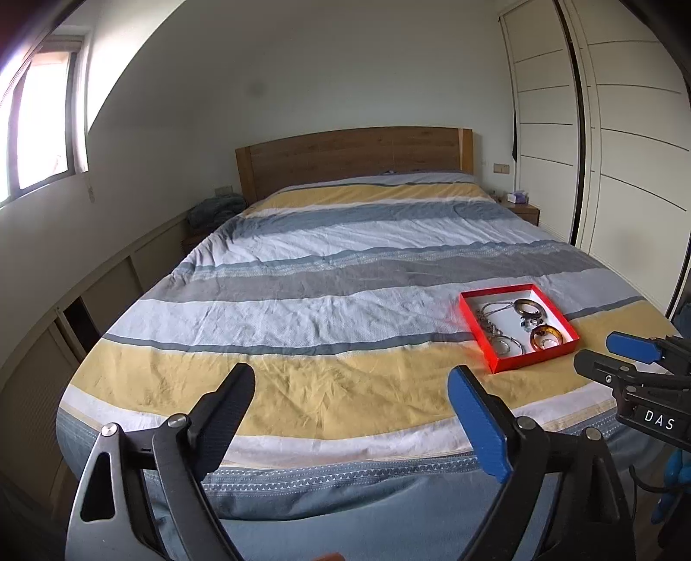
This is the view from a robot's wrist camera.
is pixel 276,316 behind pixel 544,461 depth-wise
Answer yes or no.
Yes.

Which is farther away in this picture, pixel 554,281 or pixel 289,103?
Pixel 289,103.

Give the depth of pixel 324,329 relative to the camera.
531 millimetres.

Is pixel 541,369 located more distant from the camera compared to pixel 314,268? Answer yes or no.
No.

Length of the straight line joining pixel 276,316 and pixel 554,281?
751 millimetres.

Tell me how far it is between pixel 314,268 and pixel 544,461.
772 millimetres.

